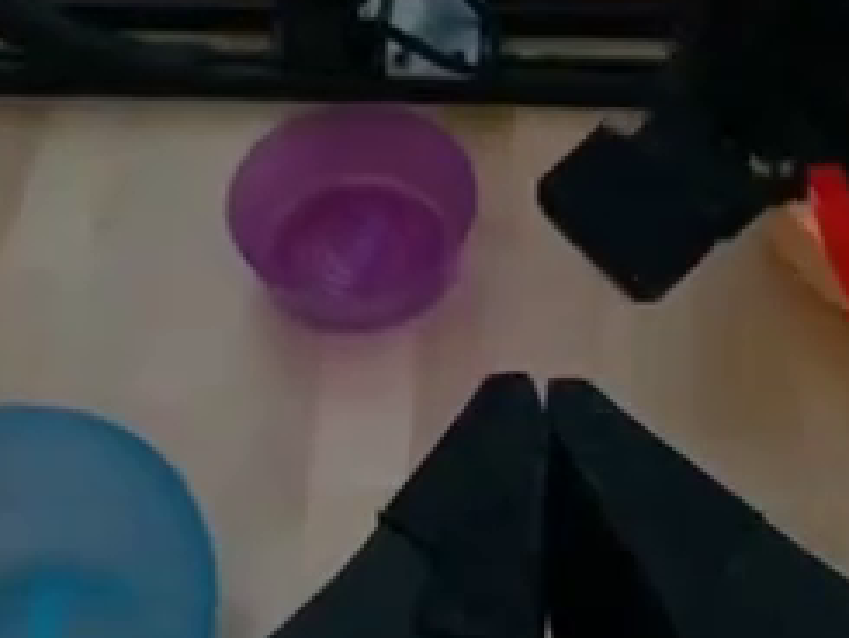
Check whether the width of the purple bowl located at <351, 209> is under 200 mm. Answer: yes
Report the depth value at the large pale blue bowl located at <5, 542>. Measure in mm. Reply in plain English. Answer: 464 mm, roughly.
